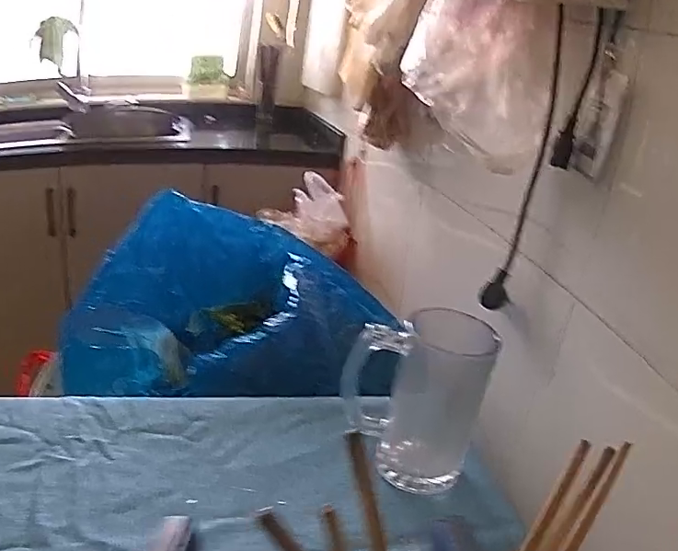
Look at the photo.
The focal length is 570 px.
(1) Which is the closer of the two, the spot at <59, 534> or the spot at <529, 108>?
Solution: The spot at <59, 534>
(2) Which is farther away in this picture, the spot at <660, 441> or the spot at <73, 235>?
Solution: The spot at <73, 235>
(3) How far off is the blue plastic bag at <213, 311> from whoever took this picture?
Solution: Approximately 0.826 m
